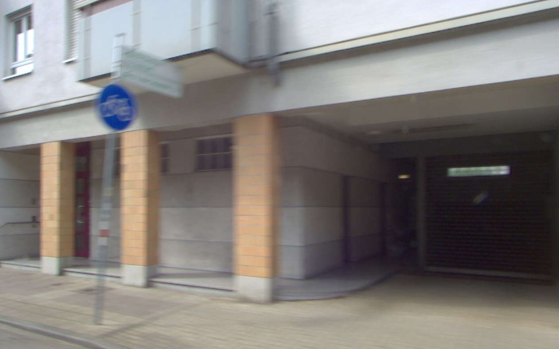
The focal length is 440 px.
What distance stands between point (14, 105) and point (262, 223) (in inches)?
286

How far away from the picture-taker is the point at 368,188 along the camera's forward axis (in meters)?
11.4

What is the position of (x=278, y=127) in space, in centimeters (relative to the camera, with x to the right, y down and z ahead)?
(-2, -72, 700)

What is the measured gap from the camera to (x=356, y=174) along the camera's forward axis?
10.5m

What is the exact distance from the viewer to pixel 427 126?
9.26 metres

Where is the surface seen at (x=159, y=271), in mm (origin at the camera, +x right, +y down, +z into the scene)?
(-2280, 1765, 8046)

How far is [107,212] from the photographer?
10192 millimetres

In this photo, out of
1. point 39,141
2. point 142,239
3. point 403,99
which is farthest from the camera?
point 39,141

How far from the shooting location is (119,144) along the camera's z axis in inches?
398

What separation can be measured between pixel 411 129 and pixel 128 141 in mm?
5806

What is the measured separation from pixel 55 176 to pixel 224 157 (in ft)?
12.5

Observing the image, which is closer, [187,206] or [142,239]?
[142,239]

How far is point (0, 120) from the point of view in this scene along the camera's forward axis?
10.2 m

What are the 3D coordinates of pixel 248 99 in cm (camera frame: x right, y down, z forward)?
(-49, -113, 692)

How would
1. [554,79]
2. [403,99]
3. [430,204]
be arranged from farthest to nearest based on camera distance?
[430,204], [403,99], [554,79]

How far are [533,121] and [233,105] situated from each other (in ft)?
19.3

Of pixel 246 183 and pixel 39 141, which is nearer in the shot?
pixel 246 183

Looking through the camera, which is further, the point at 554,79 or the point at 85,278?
the point at 85,278

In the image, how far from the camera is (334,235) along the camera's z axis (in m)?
9.19

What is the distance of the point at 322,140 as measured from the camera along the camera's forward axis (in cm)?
880

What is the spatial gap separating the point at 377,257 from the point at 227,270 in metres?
4.78

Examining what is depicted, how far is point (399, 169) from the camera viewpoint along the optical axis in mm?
14324

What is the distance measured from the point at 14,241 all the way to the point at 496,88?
1099 centimetres
